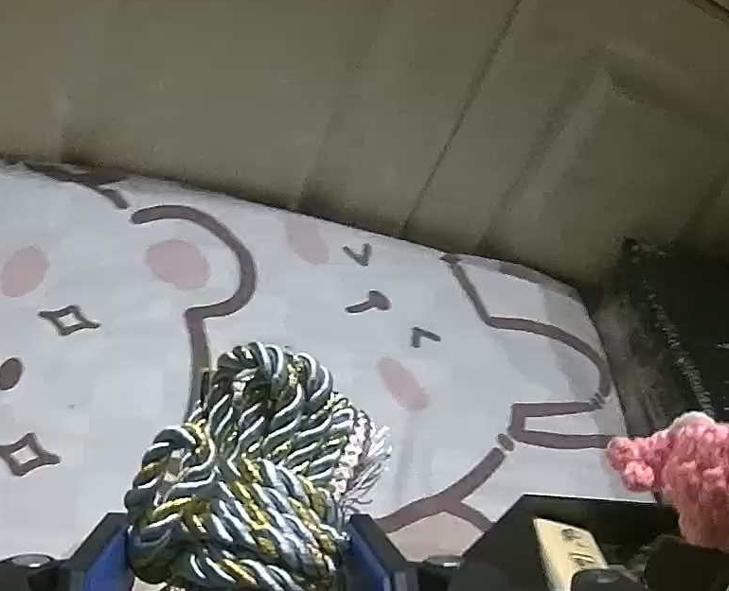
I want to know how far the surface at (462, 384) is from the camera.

49.6 centimetres

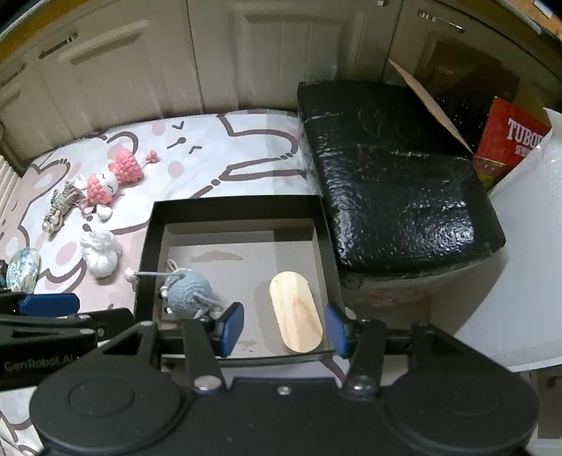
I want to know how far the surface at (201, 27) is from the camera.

30.5 centimetres

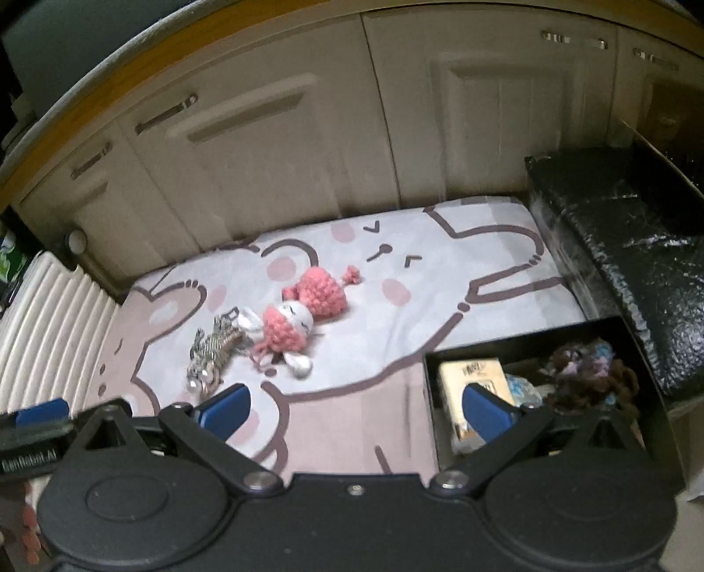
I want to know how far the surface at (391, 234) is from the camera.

44.7 centimetres

